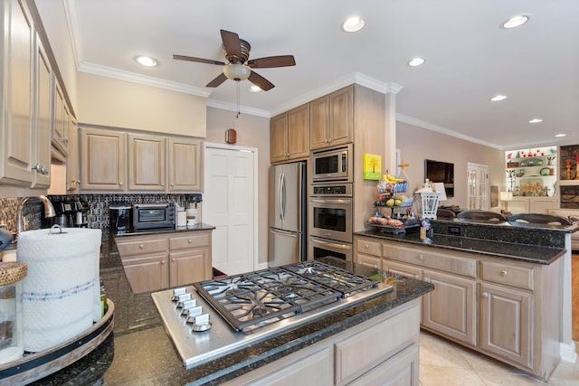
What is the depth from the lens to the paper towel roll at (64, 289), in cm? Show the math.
Edges: (55, 226), (55, 346)
Physical size across the view ≈ 29.3 cm
Apparent size = 346 - 226 = 120 px
Focal length ≈ 270 px
Depth = focal length × physical size / apparent size = 270 × 29.3 / 120 = 65.9 cm
